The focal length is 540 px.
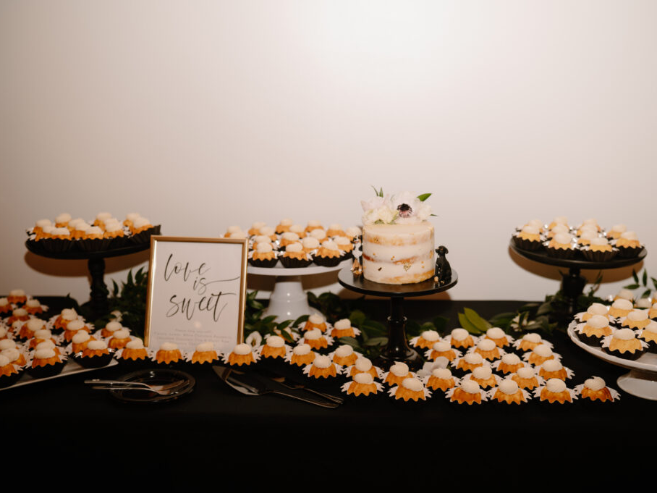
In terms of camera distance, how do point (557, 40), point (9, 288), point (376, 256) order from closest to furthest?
point (376, 256), point (557, 40), point (9, 288)

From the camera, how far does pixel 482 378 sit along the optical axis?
110 cm

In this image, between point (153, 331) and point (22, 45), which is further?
point (22, 45)

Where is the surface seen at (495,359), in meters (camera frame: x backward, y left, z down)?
(-1.28, -0.40, 0.27)

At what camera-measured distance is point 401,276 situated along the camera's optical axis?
1171mm

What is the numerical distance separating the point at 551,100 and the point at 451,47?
0.35 metres

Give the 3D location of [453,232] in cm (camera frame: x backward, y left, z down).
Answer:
(-182, -42, -5)

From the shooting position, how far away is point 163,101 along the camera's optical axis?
5.90 ft

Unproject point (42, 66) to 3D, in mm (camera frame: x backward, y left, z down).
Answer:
(-1830, 964, -604)

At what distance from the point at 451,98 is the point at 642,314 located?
0.89m

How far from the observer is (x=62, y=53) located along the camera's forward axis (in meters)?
1.81

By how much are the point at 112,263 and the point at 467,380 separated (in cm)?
140

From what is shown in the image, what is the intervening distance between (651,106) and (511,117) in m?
0.42

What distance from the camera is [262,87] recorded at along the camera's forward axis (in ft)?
5.77

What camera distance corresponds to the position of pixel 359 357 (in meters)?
1.22

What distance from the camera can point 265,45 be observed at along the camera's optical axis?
5.67ft

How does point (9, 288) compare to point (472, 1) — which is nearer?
point (472, 1)

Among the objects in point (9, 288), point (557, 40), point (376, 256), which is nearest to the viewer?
point (376, 256)

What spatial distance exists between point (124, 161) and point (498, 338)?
135 cm

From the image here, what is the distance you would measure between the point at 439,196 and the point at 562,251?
0.49m

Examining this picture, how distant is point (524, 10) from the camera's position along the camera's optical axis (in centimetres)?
163

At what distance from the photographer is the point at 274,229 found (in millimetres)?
1823
